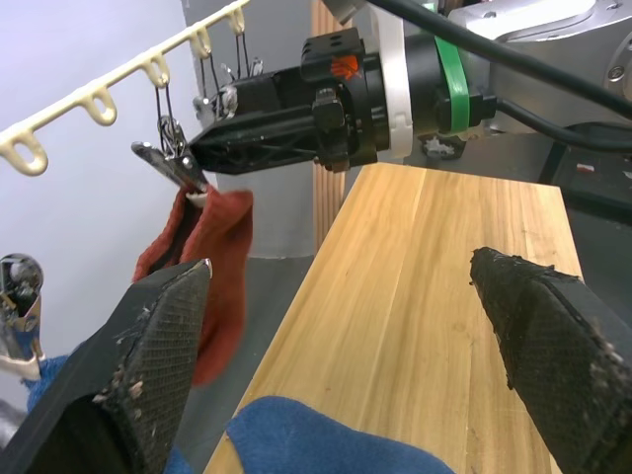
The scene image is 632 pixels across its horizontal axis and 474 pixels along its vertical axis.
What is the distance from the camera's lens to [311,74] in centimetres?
16.4

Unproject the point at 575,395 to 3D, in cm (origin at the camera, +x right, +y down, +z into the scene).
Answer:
(4.5, 2.7, 6.6)

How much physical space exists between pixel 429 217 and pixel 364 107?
1.095 ft

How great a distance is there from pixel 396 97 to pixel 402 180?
0.392 m

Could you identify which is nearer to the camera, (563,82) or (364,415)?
(563,82)

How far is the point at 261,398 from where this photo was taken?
1.031ft

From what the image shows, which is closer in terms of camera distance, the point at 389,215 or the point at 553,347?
the point at 553,347

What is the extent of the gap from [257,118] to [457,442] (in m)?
0.274

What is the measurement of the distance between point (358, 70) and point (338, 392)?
0.851 ft

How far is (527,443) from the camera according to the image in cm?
28.5

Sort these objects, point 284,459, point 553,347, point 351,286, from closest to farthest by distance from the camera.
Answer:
point 553,347 → point 284,459 → point 351,286

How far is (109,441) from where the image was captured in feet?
0.194

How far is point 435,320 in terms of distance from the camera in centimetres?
37.2

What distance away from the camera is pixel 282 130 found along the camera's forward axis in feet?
0.546

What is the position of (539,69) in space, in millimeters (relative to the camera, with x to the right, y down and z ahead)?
(83, -61, 139)

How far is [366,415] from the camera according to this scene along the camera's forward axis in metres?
0.309

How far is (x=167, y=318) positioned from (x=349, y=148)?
12.4cm

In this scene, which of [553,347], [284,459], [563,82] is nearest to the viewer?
[553,347]

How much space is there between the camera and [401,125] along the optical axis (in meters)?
0.170

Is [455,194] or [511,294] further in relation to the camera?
[455,194]

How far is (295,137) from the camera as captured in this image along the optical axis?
168 mm

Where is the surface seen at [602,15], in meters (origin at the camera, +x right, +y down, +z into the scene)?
(0.114, -0.087, 0.151)

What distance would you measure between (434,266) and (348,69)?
0.981 ft
